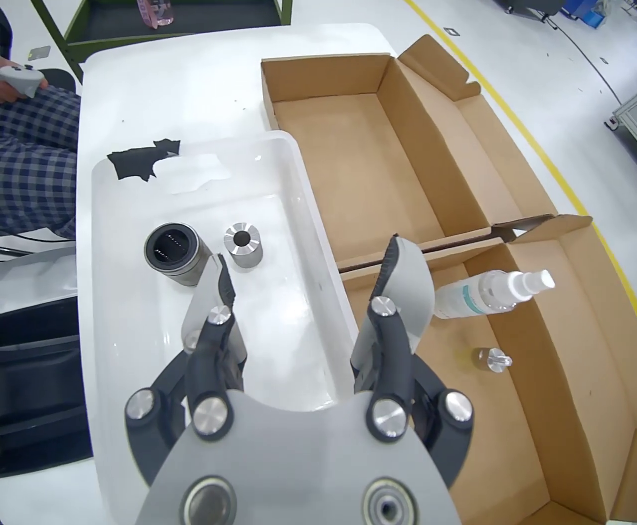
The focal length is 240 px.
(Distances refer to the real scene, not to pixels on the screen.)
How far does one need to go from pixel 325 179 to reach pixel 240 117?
0.174 metres

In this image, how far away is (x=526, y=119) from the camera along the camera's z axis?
1.469 metres

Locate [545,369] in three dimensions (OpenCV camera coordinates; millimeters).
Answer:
(248, 117, 253)

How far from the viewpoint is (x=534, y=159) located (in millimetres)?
1359

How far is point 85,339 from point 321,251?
0.275 meters

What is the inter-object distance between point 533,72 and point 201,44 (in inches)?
101.07

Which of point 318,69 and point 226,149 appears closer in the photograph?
point 226,149

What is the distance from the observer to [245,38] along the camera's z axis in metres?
0.416

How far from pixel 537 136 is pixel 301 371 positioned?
6.780 feet

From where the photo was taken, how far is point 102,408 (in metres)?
0.152

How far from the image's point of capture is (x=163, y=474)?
0.047m

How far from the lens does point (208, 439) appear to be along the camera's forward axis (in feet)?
0.174

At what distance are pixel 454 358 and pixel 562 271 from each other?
0.215m

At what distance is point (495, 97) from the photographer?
4.894ft

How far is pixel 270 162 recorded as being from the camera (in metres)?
0.270

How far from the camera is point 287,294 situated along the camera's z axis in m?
0.290

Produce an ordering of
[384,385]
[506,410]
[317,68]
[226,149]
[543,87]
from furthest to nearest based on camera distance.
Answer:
[543,87]
[317,68]
[506,410]
[226,149]
[384,385]

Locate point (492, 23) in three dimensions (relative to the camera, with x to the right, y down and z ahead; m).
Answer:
(1.580, -2.146, 1.872)

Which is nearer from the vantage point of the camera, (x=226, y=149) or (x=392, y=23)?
(x=226, y=149)

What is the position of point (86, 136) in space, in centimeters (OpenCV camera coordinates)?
(-34.9, -18.8, 31.4)

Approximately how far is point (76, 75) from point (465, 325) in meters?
1.139

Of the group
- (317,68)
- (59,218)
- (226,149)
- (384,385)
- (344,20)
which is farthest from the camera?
(344,20)

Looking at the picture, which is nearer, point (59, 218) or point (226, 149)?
point (226, 149)
